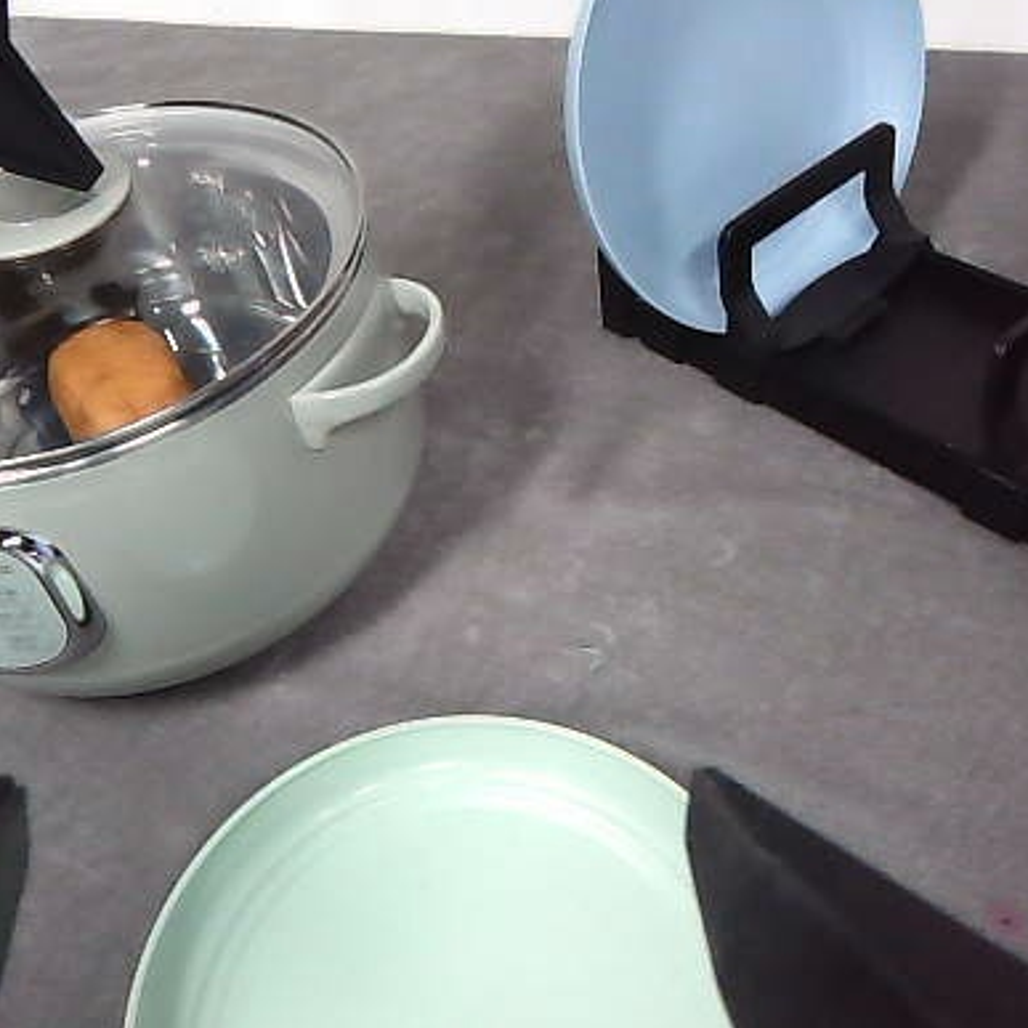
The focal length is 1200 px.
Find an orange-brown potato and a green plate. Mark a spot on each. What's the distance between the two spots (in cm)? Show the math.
Orange-brown potato: at (112, 370), depth ≈ 48.1 cm
Green plate: at (431, 954), depth ≈ 38.2 cm
Difference across the image ≈ 23.3 cm
Depth difference = 48.1 - 38.2 = 9.9 cm
Total distance = sqrt(difference across the image^2 + depth difference^2) = sqrt(23.3^2 + 9.9^2) = 25.3 cm
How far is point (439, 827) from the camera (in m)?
0.410
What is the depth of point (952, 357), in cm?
51.8
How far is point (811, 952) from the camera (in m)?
0.097
